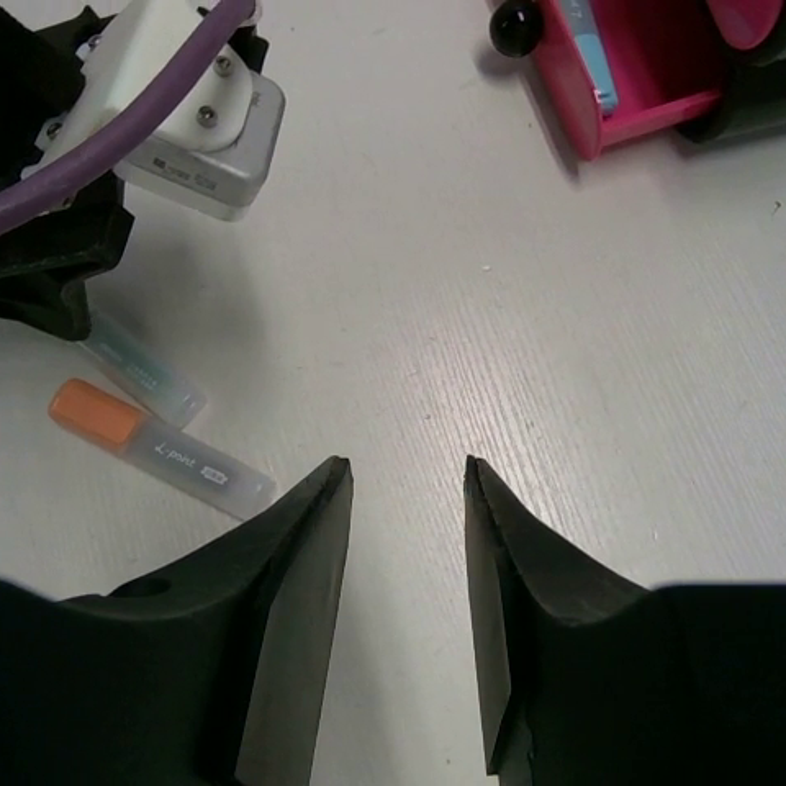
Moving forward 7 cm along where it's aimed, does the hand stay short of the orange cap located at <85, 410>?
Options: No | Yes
Yes
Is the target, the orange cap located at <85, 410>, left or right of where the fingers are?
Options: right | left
left
